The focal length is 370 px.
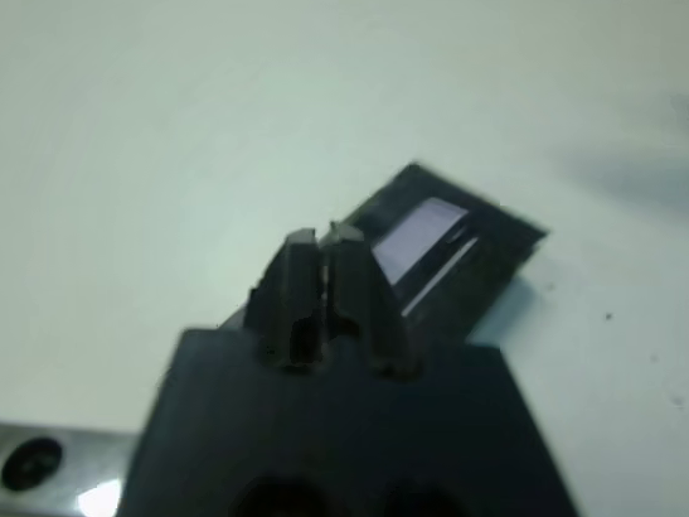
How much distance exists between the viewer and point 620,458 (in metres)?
0.11

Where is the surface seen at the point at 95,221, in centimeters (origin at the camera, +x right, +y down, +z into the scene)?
(-11.9, -1.8, 16.9)

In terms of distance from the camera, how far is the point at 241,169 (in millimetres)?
187

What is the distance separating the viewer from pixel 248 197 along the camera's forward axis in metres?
0.18

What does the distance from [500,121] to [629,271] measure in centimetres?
9.7

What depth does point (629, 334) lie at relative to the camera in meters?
0.14

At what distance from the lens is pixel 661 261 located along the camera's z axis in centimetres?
15.2

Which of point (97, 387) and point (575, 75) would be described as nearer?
point (97, 387)

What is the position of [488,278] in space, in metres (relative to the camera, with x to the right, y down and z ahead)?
(0.049, 0.007, 0.132)

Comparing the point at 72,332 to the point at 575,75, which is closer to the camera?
the point at 72,332

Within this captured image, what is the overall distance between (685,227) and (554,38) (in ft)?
0.51

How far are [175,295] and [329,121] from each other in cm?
12.4

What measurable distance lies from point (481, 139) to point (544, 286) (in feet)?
0.28

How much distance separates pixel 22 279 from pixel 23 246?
1.9cm

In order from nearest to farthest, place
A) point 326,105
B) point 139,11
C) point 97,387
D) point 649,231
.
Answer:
point 97,387 < point 649,231 < point 326,105 < point 139,11

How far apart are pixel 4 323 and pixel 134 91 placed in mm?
159

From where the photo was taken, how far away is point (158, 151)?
19.6 centimetres

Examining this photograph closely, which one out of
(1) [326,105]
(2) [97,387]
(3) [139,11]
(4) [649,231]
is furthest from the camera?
(3) [139,11]

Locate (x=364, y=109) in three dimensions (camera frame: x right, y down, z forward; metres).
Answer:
(0.011, -0.084, 0.212)

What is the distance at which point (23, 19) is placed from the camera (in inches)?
11.61

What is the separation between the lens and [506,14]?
26.7cm

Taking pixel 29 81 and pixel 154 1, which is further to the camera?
pixel 154 1

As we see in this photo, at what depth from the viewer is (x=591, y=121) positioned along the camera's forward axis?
0.20 m
